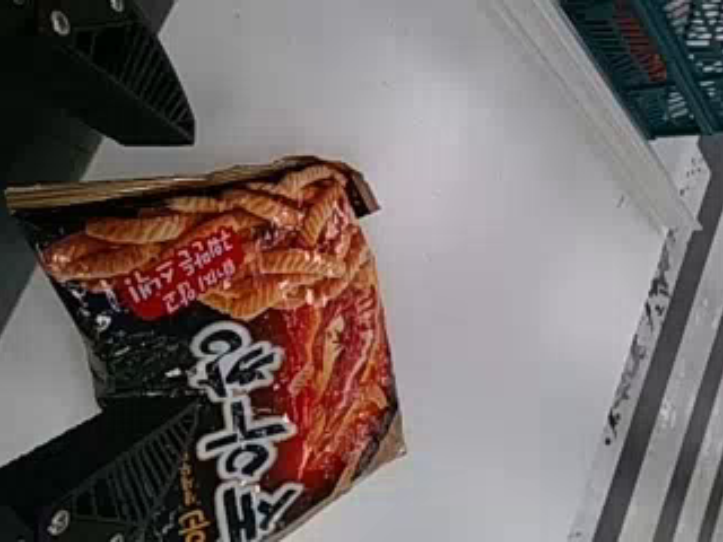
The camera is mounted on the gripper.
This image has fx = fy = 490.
estimated 3D distance, point [453, 394] to point [396, 208] ... 164 millimetres
measured distance point [299, 344] to point [457, 337] ... 183 millimetres
sensor-to-point [362, 285] distance ... 270 millimetres
d(point [362, 285], point [206, 373]) ... 92 millimetres
farther item, point [453, 394] vs point [299, 344] ... Point [453, 394]
farther of point [206, 373] and point [690, 353] ... Point [690, 353]
more distant of point [396, 208] / point [457, 337] ... Point [457, 337]
